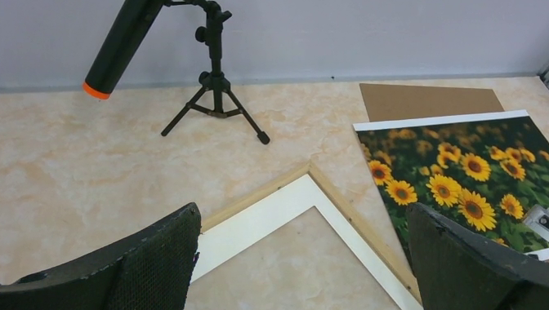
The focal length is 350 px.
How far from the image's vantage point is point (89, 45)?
1.916ft

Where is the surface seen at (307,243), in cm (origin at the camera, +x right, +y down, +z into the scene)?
(4.7, 12.5, 49.0)

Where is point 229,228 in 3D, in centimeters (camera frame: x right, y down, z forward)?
(-6.0, 10.1, 49.1)

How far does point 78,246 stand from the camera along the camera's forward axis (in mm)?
464

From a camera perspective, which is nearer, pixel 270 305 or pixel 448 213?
pixel 270 305

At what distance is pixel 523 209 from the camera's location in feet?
1.82

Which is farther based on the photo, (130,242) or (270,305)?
(270,305)

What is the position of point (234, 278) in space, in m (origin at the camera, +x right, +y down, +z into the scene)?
(-0.051, 0.159, 0.454)

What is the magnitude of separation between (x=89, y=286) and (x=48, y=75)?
2.146 feet

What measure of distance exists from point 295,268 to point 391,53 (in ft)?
1.54

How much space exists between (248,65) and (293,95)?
9.9 cm

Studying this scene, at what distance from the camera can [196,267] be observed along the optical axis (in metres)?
0.46

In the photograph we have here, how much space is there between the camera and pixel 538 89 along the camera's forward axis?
75.0cm

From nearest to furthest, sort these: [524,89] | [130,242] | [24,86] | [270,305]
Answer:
[130,242]
[270,305]
[24,86]
[524,89]

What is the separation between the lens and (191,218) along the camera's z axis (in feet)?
0.45

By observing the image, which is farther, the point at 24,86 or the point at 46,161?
the point at 24,86

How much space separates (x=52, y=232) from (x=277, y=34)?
17.73 inches

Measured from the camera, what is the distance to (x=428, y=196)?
55.3 centimetres

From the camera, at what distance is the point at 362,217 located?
0.52 metres

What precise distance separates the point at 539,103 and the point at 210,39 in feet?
2.31

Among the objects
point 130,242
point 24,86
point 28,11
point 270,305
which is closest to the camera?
point 130,242

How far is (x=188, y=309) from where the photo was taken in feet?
1.41

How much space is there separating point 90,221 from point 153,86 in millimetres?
265
